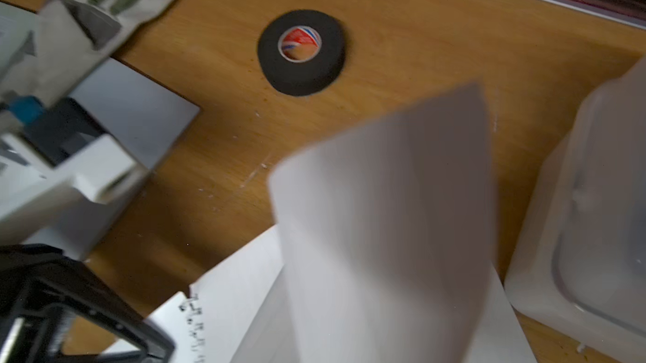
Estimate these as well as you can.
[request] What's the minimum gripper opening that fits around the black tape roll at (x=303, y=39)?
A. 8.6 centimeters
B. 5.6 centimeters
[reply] A
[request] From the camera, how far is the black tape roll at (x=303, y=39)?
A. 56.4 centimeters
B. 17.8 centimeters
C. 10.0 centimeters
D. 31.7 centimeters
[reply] D
